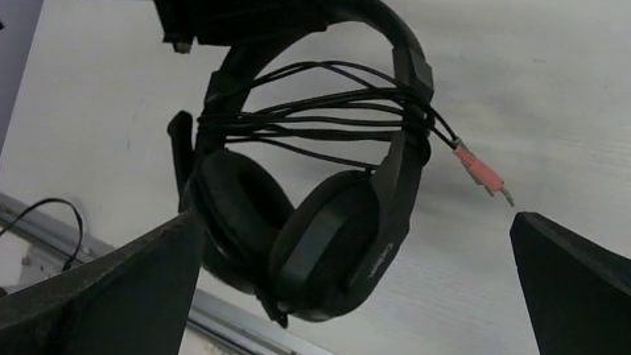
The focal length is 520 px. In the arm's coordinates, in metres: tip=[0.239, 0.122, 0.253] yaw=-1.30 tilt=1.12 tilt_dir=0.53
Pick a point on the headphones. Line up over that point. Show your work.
Headphones: pixel (310, 260)
Going straight down, the gripper lands at: (531, 239)
Gap right in the picture: about -0.074 m
Gap up in the picture: about -0.012 m
Picture right, in the arm's axes = (cos(yaw), sin(yaw)) = (cos(-1.30), sin(-1.30)) = (0.267, -0.964)
Picture up, in the arm's axes = (-sin(yaw), cos(yaw)) = (0.964, 0.267)
Move = gap right * picture right + gap up * picture up = -0.074 * (0.267, -0.964) + (-0.012) * (0.964, 0.267) = (-0.031, 0.068) m
New position = tip + move = (0.239, 0.122) + (-0.031, 0.068) = (0.208, 0.190) m
Distance to move = sqrt((-0.031)^2 + 0.068^2) = 0.075 m
Lined up already (within 0.02 m)? 0.075 >= 0.02, so no
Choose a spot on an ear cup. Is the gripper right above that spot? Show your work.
Ear cup: pixel (248, 207)
Going straight down, the gripper lands at: (531, 239)
Gap right in the picture: about -0.126 m
Gap up in the picture: about 0.018 m
Picture right, in the arm's axes = (cos(yaw), sin(yaw)) = (cos(-1.30), sin(-1.30)) = (0.267, -0.964)
Picture up, in the arm's axes = (-sin(yaw), cos(yaw)) = (0.964, 0.267)
Move = gap right * picture right + gap up * picture up = -0.126 * (0.267, -0.964) + 0.018 * (0.964, 0.267) = (-0.016, 0.126) m
New position = tip + move = (0.239, 0.122) + (-0.016, 0.126) = (0.223, 0.248) m
Distance to move = sqrt((-0.016)^2 + 0.126^2) = 0.127 m
Lined up (within 0.02 m)? 0.127 >= 0.02, so no
